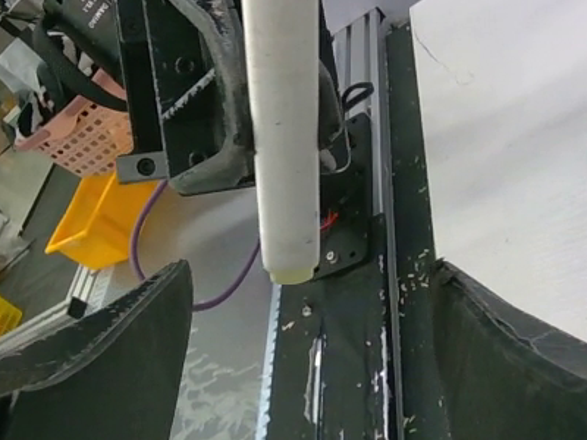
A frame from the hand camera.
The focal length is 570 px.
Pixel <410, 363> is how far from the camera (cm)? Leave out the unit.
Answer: 42.9
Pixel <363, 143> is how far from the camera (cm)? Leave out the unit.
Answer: 58.9
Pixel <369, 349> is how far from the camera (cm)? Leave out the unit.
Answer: 44.3
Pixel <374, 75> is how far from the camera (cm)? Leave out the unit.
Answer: 65.7
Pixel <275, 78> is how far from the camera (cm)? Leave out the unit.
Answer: 10.1
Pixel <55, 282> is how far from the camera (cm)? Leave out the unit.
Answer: 327.8
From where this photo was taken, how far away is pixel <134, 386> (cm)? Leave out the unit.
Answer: 10.1
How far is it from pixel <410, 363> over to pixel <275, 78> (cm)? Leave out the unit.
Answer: 36.5
